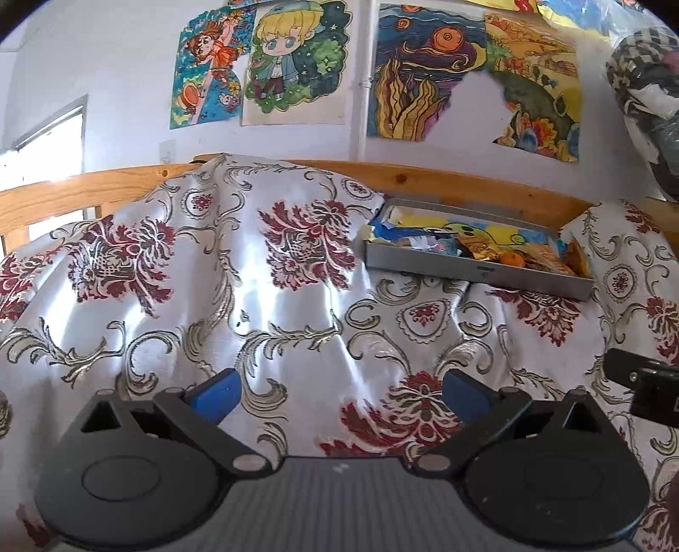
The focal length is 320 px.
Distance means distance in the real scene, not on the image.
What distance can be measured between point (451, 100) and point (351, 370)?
0.63 meters

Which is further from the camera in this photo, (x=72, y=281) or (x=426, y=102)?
(x=426, y=102)

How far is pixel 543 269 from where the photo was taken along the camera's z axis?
0.38 meters

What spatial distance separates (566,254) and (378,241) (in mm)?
297

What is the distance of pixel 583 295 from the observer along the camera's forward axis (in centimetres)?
36.6

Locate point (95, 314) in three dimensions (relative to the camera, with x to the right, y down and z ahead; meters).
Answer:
(-0.206, 0.016, 0.202)

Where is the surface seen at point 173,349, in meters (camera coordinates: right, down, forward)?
(-0.155, 0.050, 0.257)

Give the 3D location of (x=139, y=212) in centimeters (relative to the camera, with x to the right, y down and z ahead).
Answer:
(-27.5, -11.2, 35.1)

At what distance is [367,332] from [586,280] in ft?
1.08

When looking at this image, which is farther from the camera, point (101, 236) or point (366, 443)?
point (101, 236)

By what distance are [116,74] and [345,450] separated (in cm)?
124.9

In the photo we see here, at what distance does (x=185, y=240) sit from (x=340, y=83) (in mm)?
520

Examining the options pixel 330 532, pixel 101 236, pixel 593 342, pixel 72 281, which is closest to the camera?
pixel 330 532

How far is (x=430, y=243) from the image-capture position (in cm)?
43.0

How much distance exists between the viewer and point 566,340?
0.33m

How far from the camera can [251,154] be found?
706mm

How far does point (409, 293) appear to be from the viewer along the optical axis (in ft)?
1.39

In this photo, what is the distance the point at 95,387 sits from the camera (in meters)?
0.16

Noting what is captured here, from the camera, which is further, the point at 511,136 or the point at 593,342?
the point at 511,136

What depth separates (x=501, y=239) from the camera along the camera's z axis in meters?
0.56

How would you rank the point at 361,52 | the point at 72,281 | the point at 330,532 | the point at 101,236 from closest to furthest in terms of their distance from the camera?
the point at 330,532 < the point at 72,281 < the point at 101,236 < the point at 361,52

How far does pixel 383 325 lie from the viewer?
0.35 m

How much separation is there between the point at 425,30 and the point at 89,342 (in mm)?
832
